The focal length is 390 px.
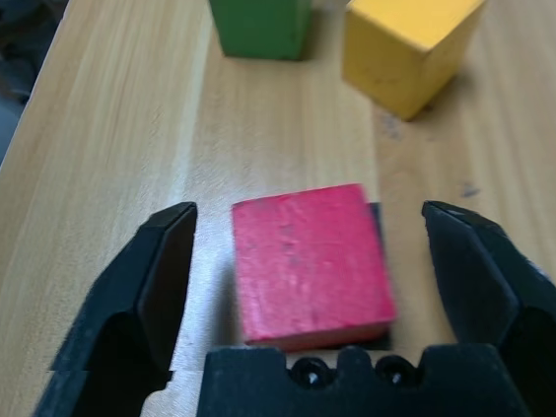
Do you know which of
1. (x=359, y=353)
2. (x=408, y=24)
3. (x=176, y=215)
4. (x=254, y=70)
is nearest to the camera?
(x=359, y=353)

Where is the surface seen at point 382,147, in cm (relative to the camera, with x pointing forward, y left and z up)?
(16.9, -4.5, 2.7)

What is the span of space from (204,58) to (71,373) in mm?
170

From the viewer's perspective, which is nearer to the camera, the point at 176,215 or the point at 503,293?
the point at 503,293

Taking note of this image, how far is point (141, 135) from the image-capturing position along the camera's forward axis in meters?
0.179

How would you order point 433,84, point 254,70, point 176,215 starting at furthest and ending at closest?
point 254,70 → point 433,84 → point 176,215

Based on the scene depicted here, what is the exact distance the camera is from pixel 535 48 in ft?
0.623

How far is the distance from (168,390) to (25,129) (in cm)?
14.3

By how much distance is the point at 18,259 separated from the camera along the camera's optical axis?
0.153m

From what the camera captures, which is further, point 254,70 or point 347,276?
point 254,70

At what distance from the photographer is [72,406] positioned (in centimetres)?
6.2

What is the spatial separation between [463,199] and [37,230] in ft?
0.574

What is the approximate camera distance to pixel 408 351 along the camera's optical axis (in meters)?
0.131

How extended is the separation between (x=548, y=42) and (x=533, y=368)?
0.181m

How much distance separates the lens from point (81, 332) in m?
0.074

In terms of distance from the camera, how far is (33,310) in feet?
0.471

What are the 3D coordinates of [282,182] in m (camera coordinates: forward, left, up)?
(0.163, -0.002, 0.011)

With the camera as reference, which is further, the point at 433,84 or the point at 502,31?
the point at 502,31

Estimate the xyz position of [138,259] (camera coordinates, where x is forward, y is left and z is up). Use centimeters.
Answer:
(9.0, 3.3, -1.2)

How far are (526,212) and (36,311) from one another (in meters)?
0.191

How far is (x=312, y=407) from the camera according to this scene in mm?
57

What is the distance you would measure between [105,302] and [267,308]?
4.8 cm

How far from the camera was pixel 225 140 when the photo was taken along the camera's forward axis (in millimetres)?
175
